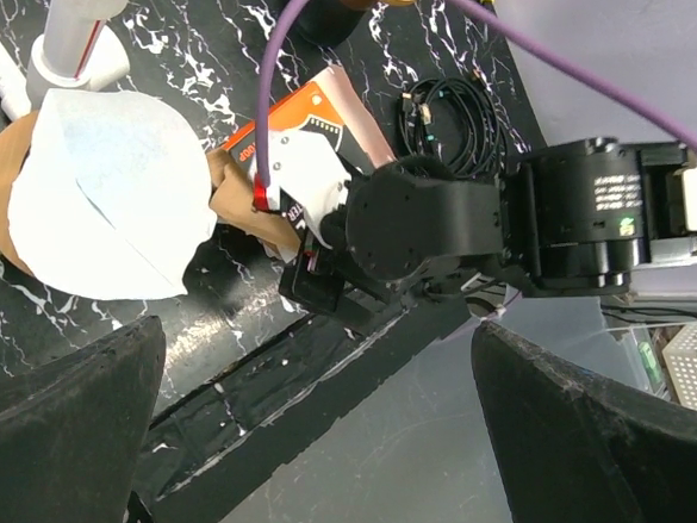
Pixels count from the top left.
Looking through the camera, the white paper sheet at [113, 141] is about 254mm away.
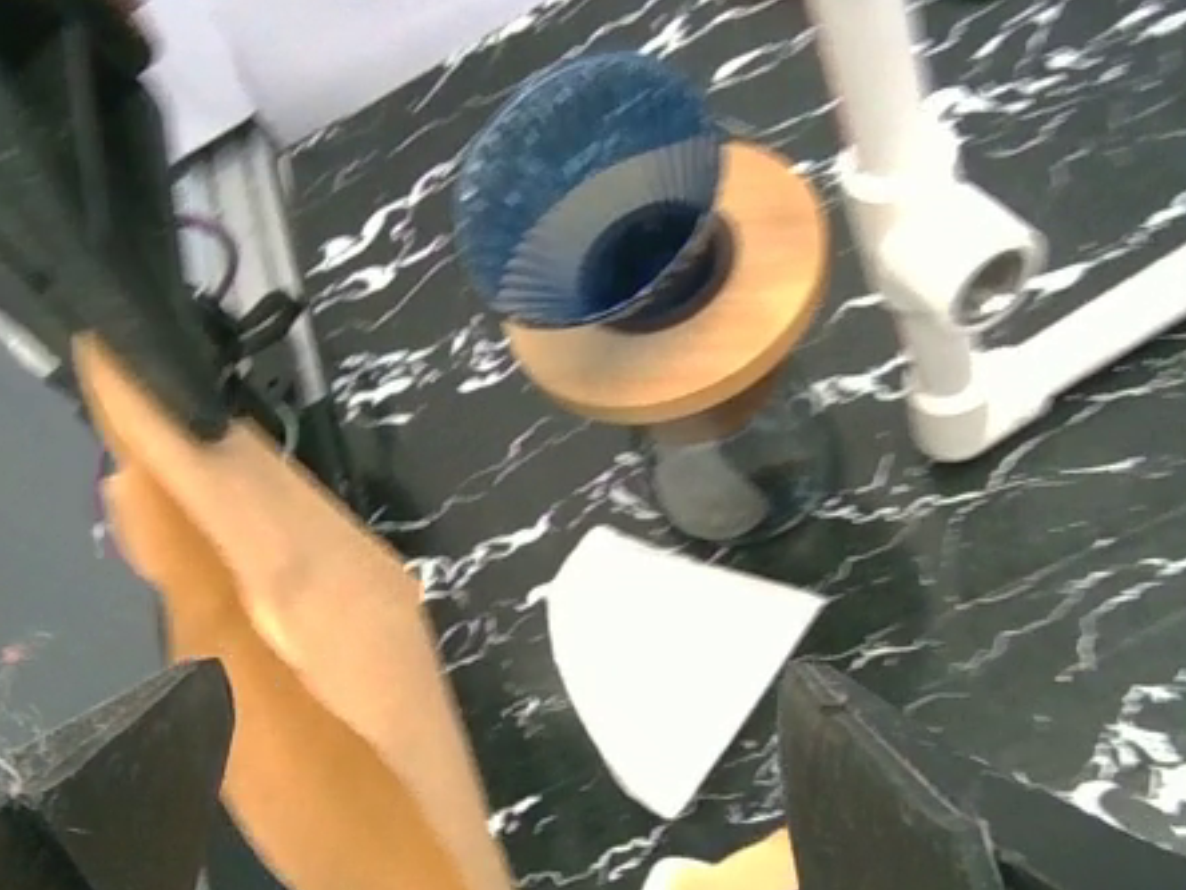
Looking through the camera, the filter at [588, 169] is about 391mm away.
